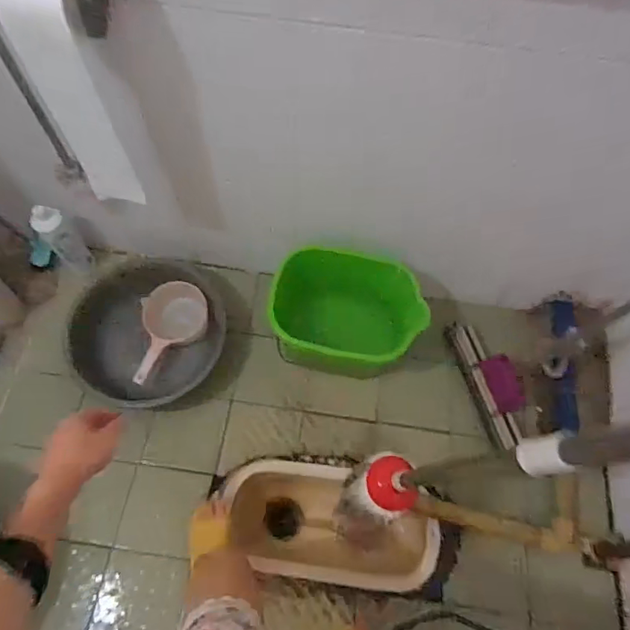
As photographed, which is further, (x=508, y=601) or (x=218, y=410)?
(x=218, y=410)

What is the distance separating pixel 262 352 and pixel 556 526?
32.41 inches

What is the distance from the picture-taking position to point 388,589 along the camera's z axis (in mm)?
1102

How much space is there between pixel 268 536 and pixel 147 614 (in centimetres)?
32.0

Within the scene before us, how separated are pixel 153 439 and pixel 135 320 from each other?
12.40 inches

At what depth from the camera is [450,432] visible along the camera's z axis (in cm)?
121.7

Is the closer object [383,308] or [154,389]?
[383,308]

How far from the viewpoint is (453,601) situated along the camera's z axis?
108.1cm

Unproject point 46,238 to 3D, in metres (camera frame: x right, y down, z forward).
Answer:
(-0.717, -0.205, 1.286)

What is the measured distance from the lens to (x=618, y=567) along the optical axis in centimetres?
107.3

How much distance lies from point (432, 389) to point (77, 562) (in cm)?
95.3

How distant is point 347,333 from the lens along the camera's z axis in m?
1.167

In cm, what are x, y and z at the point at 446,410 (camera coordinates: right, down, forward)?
(34.4, 24.9, 125.7)

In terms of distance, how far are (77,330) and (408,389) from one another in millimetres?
890

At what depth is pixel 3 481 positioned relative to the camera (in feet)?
3.616

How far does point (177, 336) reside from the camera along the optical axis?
4.191 ft

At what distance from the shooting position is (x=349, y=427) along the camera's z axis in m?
1.238

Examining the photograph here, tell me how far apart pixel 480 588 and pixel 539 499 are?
0.243m

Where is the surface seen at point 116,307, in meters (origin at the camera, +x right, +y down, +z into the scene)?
(-0.519, -0.020, 1.260)

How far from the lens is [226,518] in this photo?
1.120 metres
